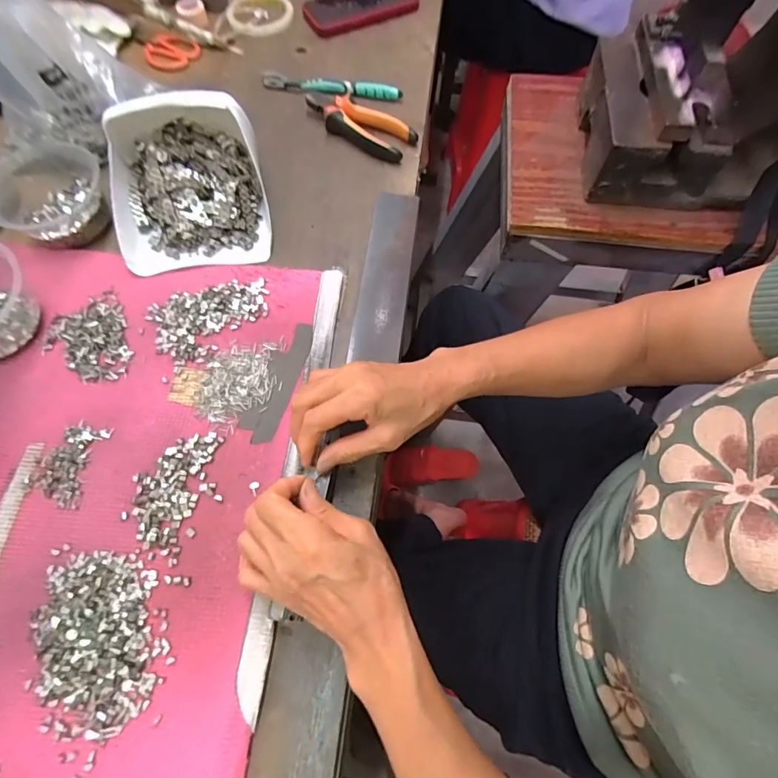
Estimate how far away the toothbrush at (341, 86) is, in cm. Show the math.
Opposite edges: (261, 79), (402, 94)
Physical span across the line of sight: about 18.8 cm
Span in the image = sqrt((402 - 261)^2 + (94 - 79)^2) = 142 px
Focal length: about 440 px
Distance from the camera = focal length * physical span / span in the image = 440 * 18.8 / 142 = 58.3 cm
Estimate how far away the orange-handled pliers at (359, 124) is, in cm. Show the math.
Opposite edges: (304, 99), (402, 153)
Physical span across the line of sight: about 13.9 cm
Span in the image = sqrt((402 - 304)^2 + (153 - 99)^2) = 112 px
Distance from the camera = focal length * physical span / span in the image = 440 * 13.9 / 112 = 54.6 cm
